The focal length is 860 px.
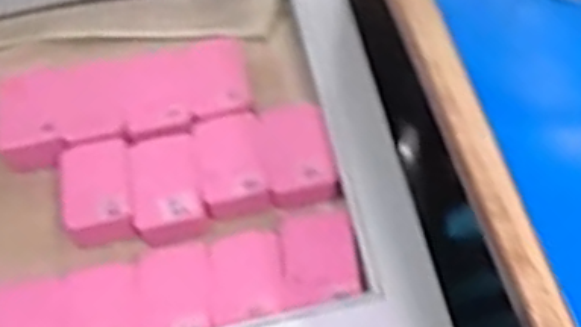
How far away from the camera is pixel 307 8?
0.653 metres

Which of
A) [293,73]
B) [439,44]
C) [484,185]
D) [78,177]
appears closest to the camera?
[484,185]

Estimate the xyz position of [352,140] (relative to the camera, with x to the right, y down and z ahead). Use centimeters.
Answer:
(4.2, -1.5, 57.2)

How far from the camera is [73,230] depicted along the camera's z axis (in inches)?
22.62

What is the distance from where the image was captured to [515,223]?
1.094 feet

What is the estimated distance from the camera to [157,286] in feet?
1.764

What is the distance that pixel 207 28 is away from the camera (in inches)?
27.29

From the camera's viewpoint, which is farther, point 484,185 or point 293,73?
point 293,73

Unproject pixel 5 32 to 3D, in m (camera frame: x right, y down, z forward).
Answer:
(-0.224, -0.103, 0.700)

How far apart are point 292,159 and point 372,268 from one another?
11.1 centimetres

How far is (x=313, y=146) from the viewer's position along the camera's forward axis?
22.95 inches

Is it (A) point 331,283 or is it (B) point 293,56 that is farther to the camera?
(B) point 293,56

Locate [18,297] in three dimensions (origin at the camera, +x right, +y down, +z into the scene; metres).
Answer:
(-0.168, 0.084, 0.540)

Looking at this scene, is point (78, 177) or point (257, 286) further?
point (78, 177)

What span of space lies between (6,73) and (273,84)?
0.692ft

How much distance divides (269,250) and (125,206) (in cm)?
10.4

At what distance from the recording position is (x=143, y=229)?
56.8 cm

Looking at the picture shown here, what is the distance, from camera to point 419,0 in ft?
1.370

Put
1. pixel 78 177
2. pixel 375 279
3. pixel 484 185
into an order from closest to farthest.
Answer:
pixel 484 185 < pixel 375 279 < pixel 78 177

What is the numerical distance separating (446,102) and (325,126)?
0.686 ft

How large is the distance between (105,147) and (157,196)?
0.184ft

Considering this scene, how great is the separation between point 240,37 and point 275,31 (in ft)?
0.091

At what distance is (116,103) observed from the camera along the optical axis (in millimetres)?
617
